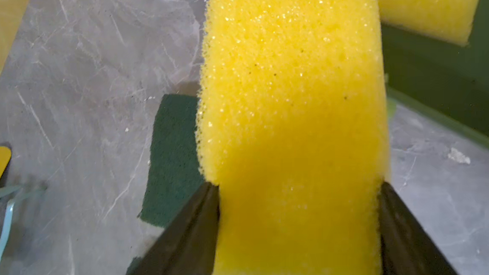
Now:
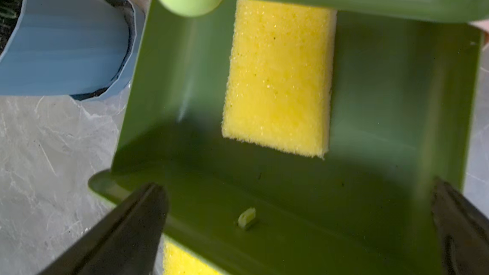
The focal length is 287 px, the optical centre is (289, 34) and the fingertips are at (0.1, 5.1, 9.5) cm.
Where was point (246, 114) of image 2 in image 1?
out of view
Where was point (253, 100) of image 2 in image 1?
out of view
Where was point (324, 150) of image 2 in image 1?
[470, 40]
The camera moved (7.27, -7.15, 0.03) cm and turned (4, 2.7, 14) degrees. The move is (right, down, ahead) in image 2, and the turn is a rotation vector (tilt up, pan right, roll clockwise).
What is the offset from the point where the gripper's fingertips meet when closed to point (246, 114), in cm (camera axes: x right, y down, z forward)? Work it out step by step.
Match in image 1: out of view, so can't triangulate
Depth ≈ 17.9 cm
Right of the camera ≈ -2.7 cm
Down from the camera ≈ 4.7 cm
Offset = (right, down, depth) - fingertips = (-2.7, 4.7, 17.9) - (0.1, 5.1, 9.5) = (-2.8, -0.4, 8.4) cm
Between the fingers? no
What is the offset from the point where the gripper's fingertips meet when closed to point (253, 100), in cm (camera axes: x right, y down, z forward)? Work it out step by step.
Match in image 1: out of view, so can't triangulate
Depth ≈ 17.9 cm
Right of the camera ≈ -2.2 cm
Down from the camera ≈ 3.9 cm
Offset = (right, down, depth) - fingertips = (-2.2, 3.9, 17.9) - (0.1, 5.1, 9.5) = (-2.3, -1.2, 8.4) cm
Between the fingers? no
